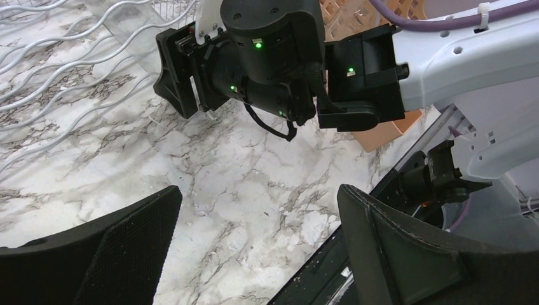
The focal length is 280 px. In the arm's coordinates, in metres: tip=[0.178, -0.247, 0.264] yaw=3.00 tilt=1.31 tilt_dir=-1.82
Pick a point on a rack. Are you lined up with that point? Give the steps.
Rack: pixel (57, 70)
Going straight down, the gripper lands at: (195, 241)
Error right in the picture ~ -0.208 m
Error up in the picture ~ 0.217 m
Picture right, in the arm's axes = (cos(yaw), sin(yaw)) = (cos(3.00), sin(3.00)) = (-0.990, 0.141)
Picture up, in the arm's axes = (-sin(yaw), cos(yaw)) = (-0.141, -0.990)
Move = error right * picture right + error up * picture up = -0.208 * (-0.990, 0.141) + 0.217 * (-0.141, -0.990) = (0.175, -0.244) m
New position = tip + move = (0.178, -0.247) + (0.175, -0.244) = (0.353, -0.491) m
Length of the move = sqrt(0.175**2 + (-0.244)**2) = 0.300 m
Lined up (within 0.02 m)? 0.300 >= 0.02, so no
